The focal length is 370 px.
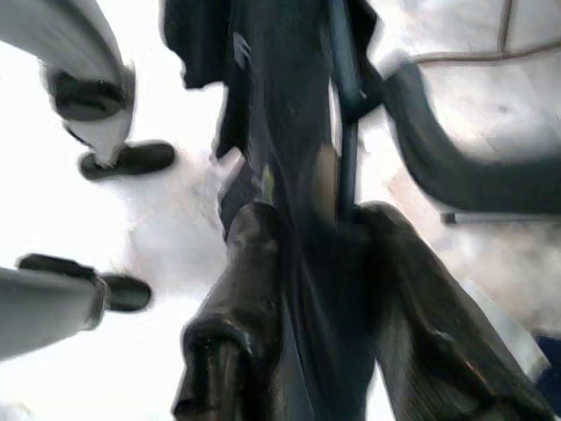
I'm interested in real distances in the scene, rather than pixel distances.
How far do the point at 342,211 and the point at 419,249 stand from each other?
0.061 feet

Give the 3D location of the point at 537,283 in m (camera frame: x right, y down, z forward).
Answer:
(0.640, 0.181, 0.911)

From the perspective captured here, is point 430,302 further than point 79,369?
No

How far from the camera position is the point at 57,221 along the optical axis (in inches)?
27.67

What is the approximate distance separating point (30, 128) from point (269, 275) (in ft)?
2.747

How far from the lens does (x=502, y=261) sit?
901 mm

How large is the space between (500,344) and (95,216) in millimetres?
767

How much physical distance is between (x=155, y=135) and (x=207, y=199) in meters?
0.170

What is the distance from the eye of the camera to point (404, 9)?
0.944 metres

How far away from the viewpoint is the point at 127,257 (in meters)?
0.716

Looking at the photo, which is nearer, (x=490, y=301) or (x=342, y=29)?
(x=342, y=29)

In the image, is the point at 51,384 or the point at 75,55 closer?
the point at 75,55

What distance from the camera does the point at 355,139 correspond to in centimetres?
8.9

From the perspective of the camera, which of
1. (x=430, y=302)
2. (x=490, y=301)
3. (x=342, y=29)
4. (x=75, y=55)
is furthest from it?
(x=490, y=301)

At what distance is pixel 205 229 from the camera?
2.472 ft

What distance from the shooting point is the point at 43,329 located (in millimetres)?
306

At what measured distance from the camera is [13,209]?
27.34 inches

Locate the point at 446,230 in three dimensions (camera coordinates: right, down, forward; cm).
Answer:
(39.7, 4.9, 87.6)

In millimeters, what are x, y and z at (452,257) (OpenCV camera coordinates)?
(408, 113, 871)

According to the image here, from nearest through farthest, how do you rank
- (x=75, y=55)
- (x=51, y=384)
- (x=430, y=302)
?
1. (x=430, y=302)
2. (x=75, y=55)
3. (x=51, y=384)

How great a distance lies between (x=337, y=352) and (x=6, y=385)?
80.1cm

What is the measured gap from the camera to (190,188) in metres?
0.760

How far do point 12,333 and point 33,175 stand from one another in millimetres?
546
